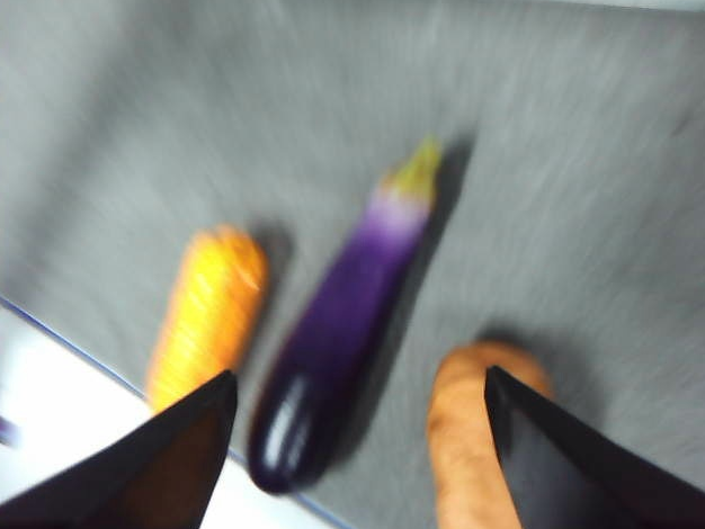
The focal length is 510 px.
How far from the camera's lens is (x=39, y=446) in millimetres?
389

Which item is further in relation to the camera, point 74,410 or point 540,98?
point 74,410

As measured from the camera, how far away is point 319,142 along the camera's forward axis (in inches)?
12.43

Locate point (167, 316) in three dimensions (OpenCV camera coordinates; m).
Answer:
(-0.127, 0.036, 0.350)

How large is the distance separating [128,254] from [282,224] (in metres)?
0.134

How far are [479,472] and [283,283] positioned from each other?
162mm

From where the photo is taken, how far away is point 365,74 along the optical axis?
308 millimetres

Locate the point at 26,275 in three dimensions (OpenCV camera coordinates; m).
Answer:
(-0.269, 0.009, 0.426)

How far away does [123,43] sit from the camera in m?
0.417

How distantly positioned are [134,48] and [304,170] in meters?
0.204

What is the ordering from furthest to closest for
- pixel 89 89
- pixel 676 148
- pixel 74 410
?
pixel 89 89, pixel 74 410, pixel 676 148

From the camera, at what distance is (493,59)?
27.4 centimetres

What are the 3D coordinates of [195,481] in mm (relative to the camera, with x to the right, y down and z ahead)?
(-30, 42, 99)

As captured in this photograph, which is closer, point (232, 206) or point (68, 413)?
point (232, 206)

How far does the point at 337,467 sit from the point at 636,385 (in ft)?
0.514

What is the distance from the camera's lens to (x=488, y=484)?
0.196 meters

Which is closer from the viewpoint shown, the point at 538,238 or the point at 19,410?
the point at 538,238

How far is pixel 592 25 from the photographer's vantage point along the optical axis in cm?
25.4

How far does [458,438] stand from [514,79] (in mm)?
184

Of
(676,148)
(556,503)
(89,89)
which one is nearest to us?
(556,503)

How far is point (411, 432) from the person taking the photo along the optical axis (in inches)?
10.43

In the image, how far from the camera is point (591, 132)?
246 mm

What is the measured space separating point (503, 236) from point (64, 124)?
0.379 meters
